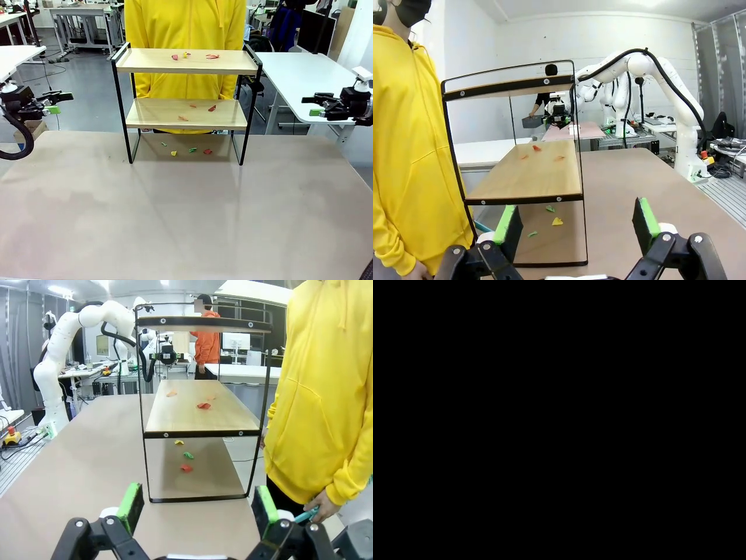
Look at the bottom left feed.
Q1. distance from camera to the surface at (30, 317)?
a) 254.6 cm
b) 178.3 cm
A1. a) 254.6 cm

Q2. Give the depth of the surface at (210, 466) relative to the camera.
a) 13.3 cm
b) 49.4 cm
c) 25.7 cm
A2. b) 49.4 cm

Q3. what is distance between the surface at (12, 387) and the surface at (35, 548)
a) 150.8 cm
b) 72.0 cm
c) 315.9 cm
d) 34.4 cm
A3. c) 315.9 cm

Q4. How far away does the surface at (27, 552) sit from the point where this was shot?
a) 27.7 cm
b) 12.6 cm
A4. a) 27.7 cm

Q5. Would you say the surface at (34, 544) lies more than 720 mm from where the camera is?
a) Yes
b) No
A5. b) No

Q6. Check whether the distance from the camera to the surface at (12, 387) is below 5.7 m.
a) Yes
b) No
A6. a) Yes

